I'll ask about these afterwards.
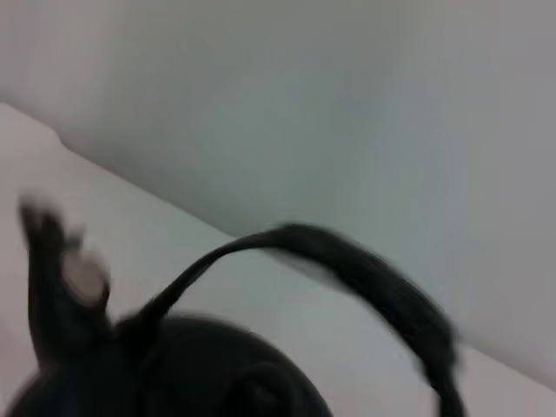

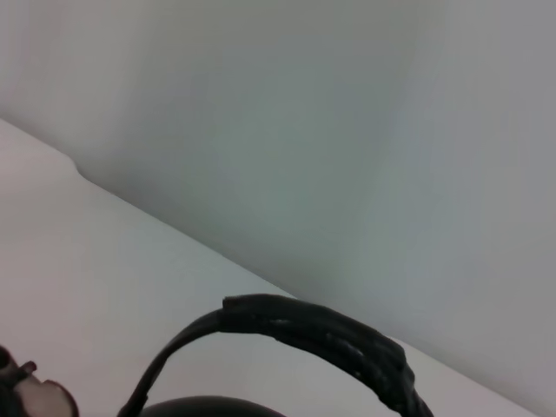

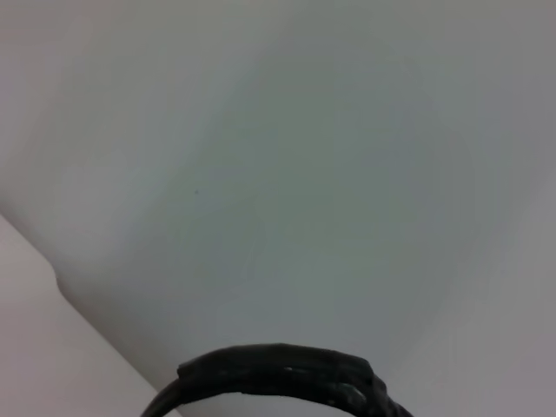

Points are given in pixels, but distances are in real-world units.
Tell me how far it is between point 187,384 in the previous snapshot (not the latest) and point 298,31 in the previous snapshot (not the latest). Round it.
31 cm.

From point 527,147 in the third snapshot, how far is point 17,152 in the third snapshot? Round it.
53 cm.

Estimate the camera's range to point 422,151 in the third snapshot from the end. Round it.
43 cm.

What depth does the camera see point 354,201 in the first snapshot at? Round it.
47 cm.

